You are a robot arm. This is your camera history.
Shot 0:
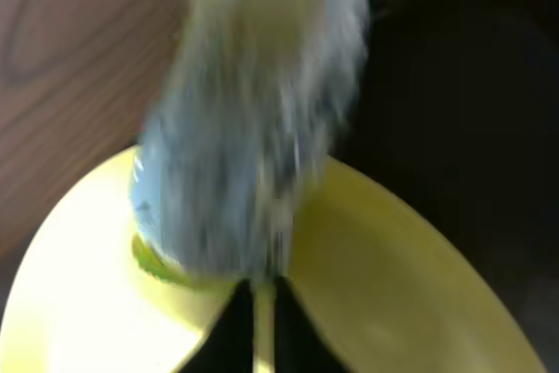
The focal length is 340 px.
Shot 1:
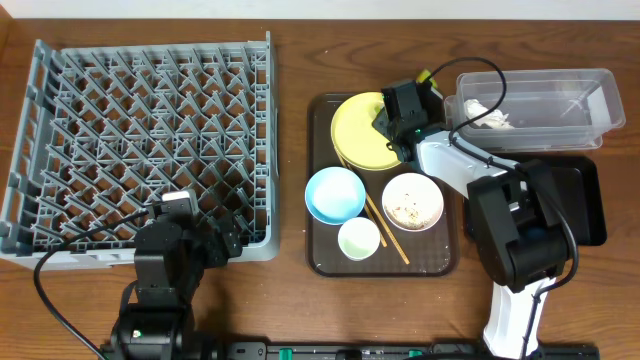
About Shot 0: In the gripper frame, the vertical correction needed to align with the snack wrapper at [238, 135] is 44 mm up.
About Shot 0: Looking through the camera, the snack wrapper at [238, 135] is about 97 mm away.
